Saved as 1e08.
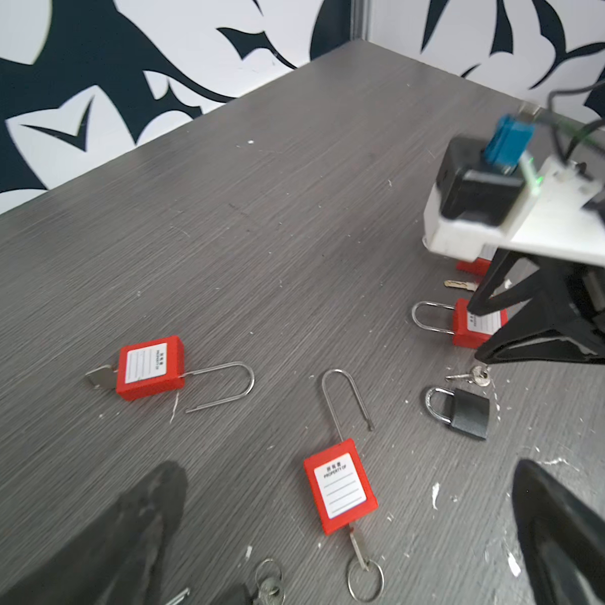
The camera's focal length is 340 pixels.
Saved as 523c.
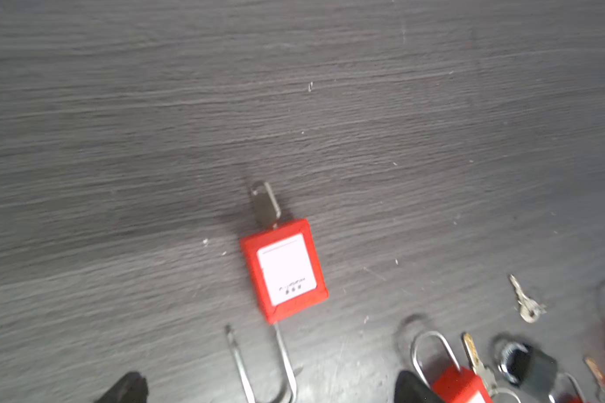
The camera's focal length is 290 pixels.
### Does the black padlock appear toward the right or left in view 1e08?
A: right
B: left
A

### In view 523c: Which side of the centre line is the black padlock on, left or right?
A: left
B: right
B

